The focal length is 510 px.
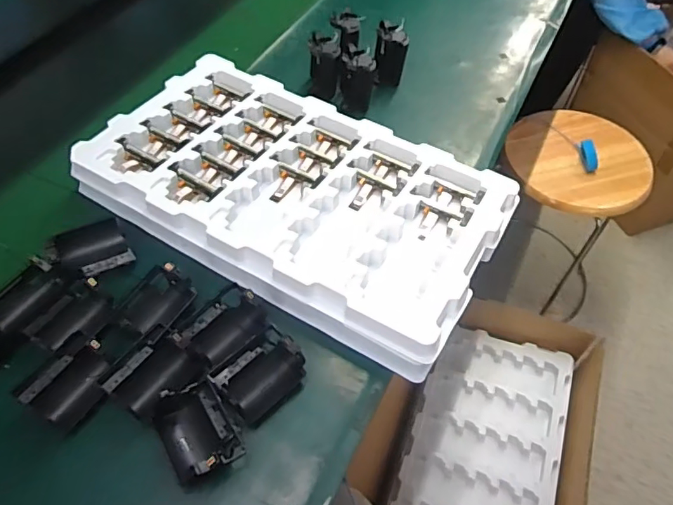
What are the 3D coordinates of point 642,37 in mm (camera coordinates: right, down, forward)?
(751, -528, 1239)

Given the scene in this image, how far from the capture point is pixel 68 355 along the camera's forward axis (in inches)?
17.23

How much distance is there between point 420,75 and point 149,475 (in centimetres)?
59.1

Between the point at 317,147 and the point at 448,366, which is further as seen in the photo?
the point at 448,366

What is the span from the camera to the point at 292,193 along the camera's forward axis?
21.51 inches

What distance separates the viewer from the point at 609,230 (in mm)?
1429

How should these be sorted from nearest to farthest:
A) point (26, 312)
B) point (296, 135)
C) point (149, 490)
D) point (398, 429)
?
1. point (149, 490)
2. point (26, 312)
3. point (296, 135)
4. point (398, 429)

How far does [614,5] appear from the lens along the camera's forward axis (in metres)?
1.24

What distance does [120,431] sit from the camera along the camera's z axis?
0.41 m

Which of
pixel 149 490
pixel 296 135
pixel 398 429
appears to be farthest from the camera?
pixel 398 429

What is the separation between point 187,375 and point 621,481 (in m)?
0.99

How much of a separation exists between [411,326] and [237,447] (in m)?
0.17

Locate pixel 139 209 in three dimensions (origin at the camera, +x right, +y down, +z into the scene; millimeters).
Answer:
(-204, -45, 524)

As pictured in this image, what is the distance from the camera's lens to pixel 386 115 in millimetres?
670

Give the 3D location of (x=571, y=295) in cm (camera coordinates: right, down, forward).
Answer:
(62.5, 11.4, 134.3)

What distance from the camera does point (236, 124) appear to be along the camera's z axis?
23.12 inches

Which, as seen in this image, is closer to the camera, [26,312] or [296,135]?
[26,312]

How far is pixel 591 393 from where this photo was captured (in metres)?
0.83

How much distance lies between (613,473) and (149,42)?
1434mm

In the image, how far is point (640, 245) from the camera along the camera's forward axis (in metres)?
1.45

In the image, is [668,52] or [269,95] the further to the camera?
[668,52]

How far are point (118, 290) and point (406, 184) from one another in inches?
12.06

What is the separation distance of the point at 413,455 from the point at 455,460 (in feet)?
0.24
